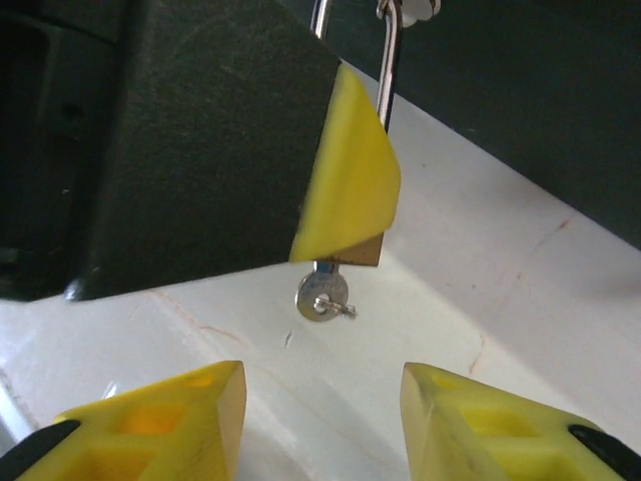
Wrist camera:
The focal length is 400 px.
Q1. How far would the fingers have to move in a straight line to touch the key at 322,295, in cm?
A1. 2.2

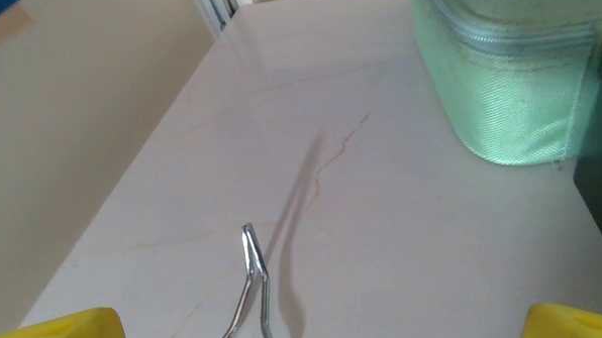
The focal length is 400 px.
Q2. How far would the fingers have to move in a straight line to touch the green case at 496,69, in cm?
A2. 15.9

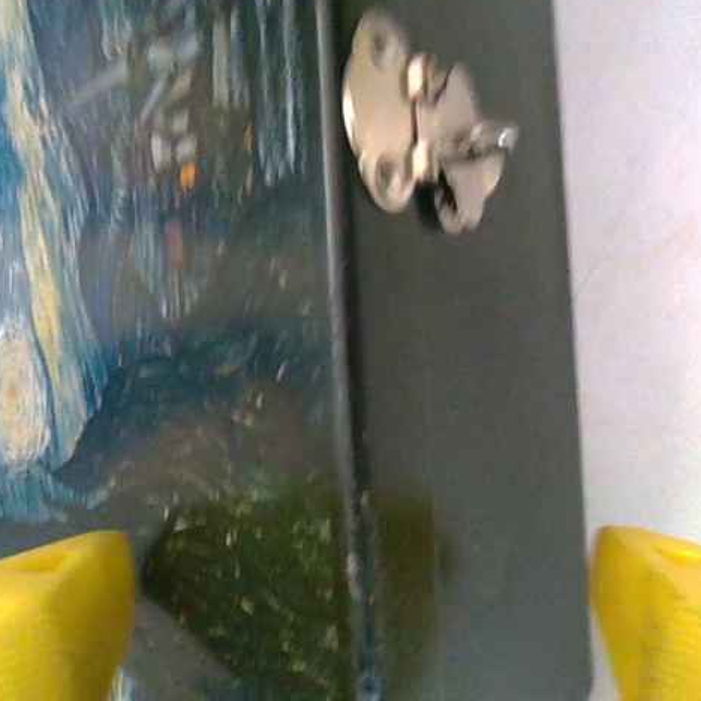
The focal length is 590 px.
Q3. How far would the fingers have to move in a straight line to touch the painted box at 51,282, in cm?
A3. 7.1

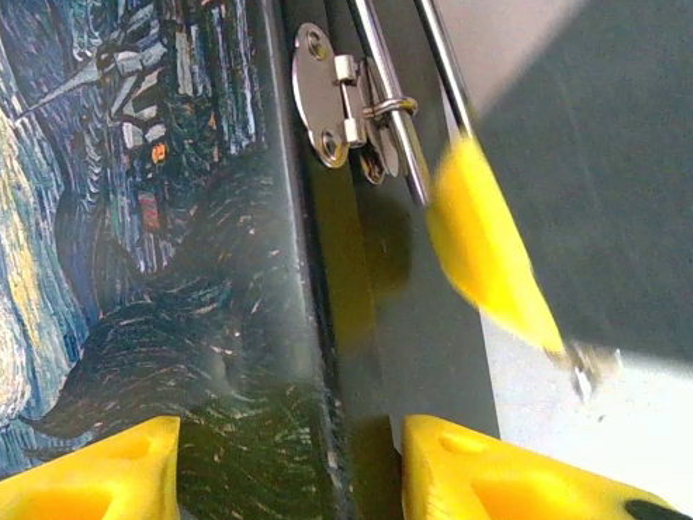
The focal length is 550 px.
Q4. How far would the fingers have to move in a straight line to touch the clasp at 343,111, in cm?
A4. 5.7

